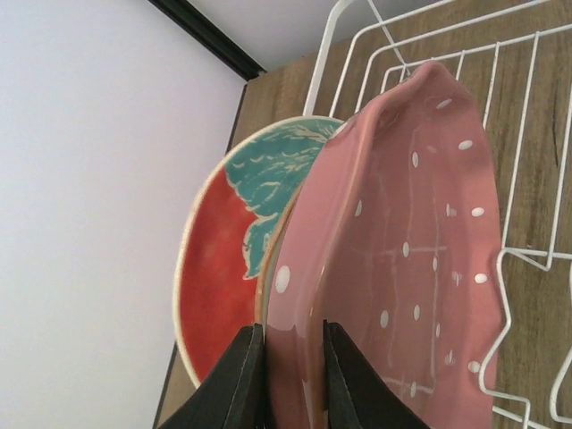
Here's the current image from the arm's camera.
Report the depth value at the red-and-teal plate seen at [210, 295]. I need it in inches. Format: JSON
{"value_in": 7.6}
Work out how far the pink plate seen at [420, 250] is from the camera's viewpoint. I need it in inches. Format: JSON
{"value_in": 6.5}
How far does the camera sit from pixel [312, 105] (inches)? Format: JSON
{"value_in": 12.9}
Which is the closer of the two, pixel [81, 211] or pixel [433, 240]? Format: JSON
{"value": "pixel [433, 240]"}
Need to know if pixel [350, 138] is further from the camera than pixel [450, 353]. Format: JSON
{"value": false}
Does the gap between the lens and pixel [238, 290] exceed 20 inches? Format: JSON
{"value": false}
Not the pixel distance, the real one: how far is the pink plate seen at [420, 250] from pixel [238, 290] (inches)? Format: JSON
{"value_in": 4.1}
